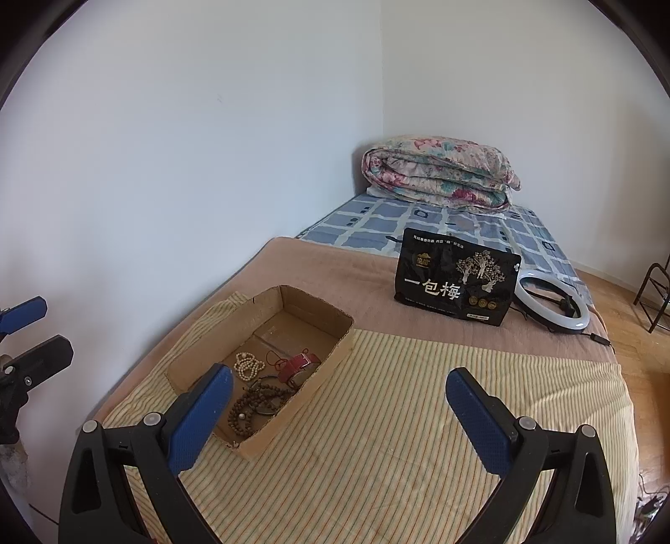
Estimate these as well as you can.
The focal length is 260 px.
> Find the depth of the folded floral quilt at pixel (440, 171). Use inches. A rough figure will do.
Around 40 inches.
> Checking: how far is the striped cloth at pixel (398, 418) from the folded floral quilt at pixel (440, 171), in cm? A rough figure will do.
Around 107 centimeters.
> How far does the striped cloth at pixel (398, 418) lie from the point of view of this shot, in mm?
Around 313 millimeters.
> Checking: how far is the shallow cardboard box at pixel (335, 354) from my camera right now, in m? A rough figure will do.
Around 0.35 meters.
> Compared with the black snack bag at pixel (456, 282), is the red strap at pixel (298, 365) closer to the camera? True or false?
True.
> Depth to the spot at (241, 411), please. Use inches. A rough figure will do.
Around 12 inches.
